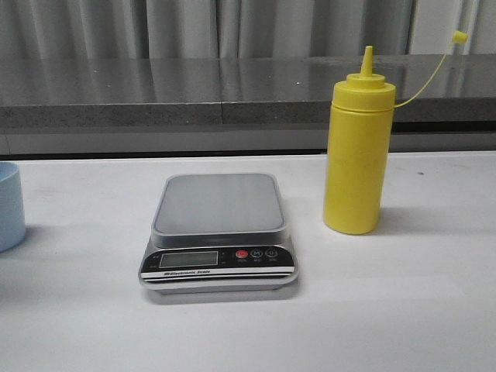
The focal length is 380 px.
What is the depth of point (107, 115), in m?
0.63
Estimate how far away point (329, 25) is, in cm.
124.8
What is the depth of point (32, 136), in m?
0.66
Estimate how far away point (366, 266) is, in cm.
38.1
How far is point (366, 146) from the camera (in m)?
0.39
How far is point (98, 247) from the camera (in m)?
0.42
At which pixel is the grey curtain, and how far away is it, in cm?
(30, 29), 126.7 cm
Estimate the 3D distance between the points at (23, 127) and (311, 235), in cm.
52.4
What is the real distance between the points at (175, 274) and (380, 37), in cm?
120.9
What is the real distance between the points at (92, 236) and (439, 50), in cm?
118.6
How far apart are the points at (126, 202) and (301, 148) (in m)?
0.32
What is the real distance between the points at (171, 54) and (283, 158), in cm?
74.5
